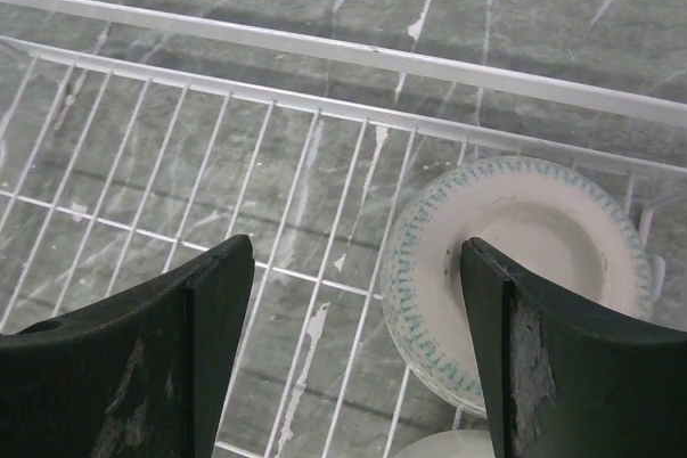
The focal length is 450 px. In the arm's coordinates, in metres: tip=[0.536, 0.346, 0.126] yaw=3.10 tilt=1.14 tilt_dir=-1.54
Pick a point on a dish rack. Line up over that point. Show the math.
Dish rack: pixel (84, 217)
Going straight down, the gripper lands at: (401, 269)
Offset right in the image ≈ -0.208 m
Offset up in the image ≈ 0.035 m
Image right, in the arm's axes = (cos(yaw), sin(yaw)) = (cos(3.10), sin(3.10)) = (-0.999, 0.042)
Image up, in the arm's axes = (-sin(yaw), cos(yaw)) = (-0.042, -0.999)
Move = offset right · image right + offset up · image up = -0.208 · (-0.999, 0.042) + 0.035 · (-0.042, -0.999) = (0.206, -0.044) m
New position = tip + move = (0.536, 0.346) + (0.206, -0.044) = (0.742, 0.302) m
Distance to move = √(0.206² + (-0.044)²) = 0.211 m
Lined up to begin with (within 0.02 m)? 0.211 ≥ 0.02, so no
